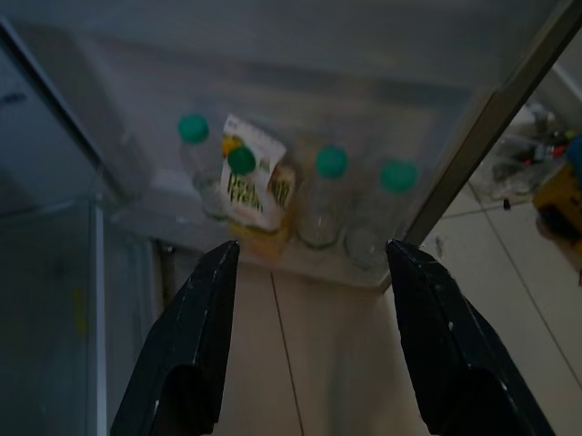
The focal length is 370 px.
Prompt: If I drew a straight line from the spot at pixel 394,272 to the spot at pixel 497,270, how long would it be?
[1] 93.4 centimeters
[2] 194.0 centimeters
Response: 1

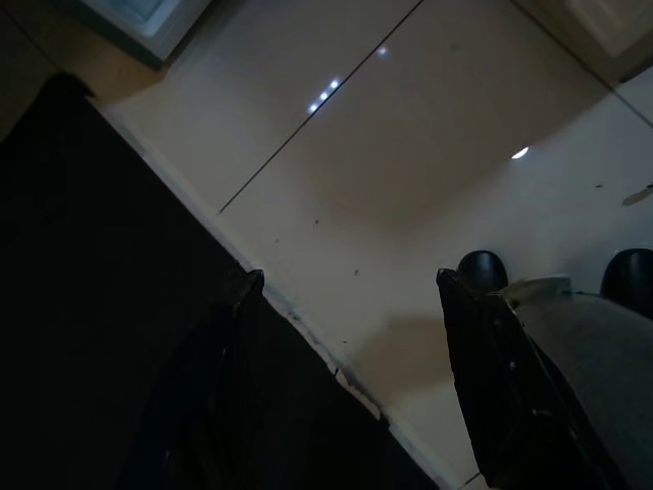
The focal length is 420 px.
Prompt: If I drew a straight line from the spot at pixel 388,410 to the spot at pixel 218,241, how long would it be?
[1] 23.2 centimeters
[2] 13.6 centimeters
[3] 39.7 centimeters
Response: 3

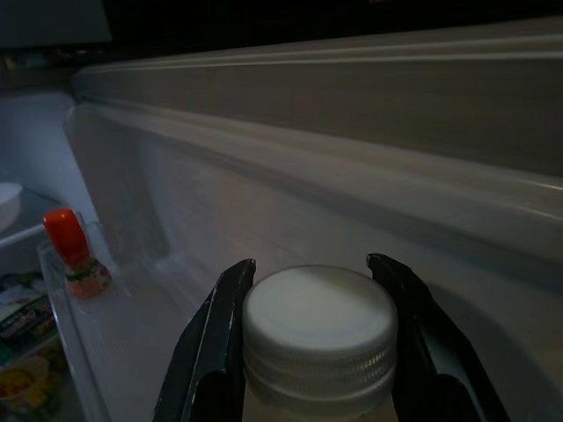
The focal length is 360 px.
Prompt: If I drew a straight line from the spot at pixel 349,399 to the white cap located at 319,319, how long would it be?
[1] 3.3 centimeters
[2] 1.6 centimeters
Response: 2

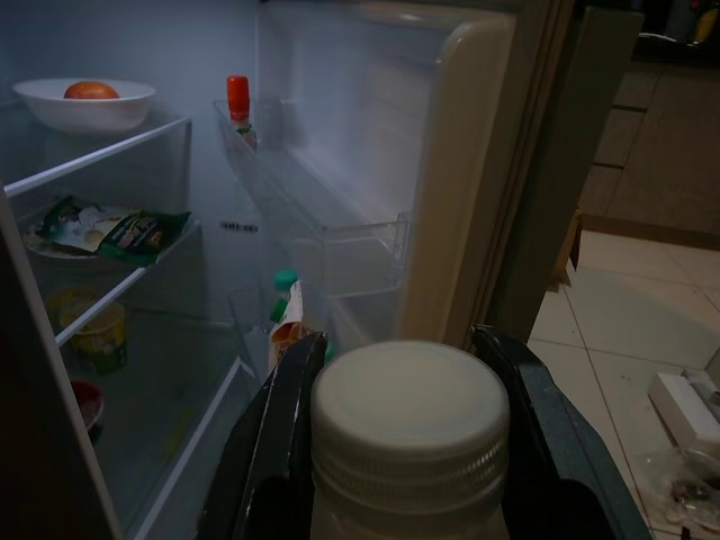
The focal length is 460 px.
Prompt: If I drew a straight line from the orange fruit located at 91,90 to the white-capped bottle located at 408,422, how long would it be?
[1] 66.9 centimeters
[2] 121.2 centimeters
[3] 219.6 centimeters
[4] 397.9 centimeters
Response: 1

